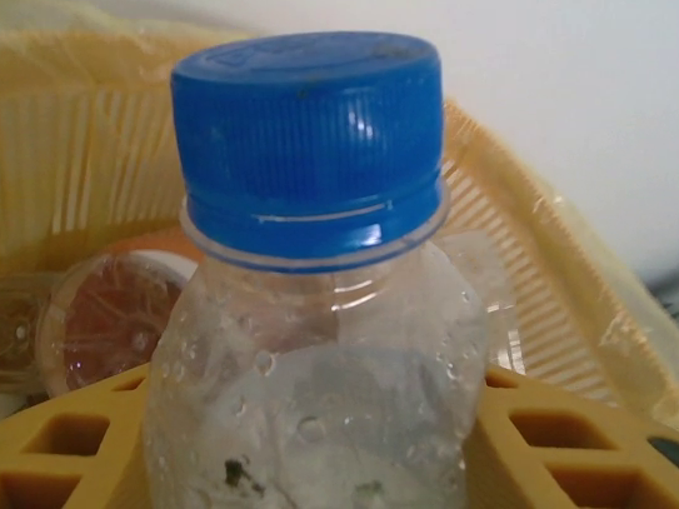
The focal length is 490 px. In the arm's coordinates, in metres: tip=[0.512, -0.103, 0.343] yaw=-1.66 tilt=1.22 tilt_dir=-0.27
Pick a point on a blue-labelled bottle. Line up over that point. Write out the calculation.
Blue-labelled bottle: at (318, 370)
Where the gripper would land: (315, 383)
Offset right in the image ≈ -0.013 m
Offset up in the image ≈ -0.010 m (measured parallel to the ground, though from here the point appears above the landing spot)
Image right, in the arm's axes = (cos(yaw), sin(yaw)) = (cos(-1.66), sin(-1.66)) = (-0.089, -0.996)
Image up, in the arm's axes = (-sin(yaw), cos(yaw)) = (0.996, -0.089)
Move = offset right * image right + offset up * image up = -0.013 * (-0.089, -0.996) + (-0.010) * (0.996, -0.089) = (-0.009, 0.014) m
Goal = tip + move = (0.512, -0.103) + (-0.009, 0.014) = (0.503, -0.089) m
Distance to move = sqrt((-0.009)^2 + 0.014^2) = 0.017 m
Lined up before moving (within 0.02 m)? 0.017 < 0.02, so yes
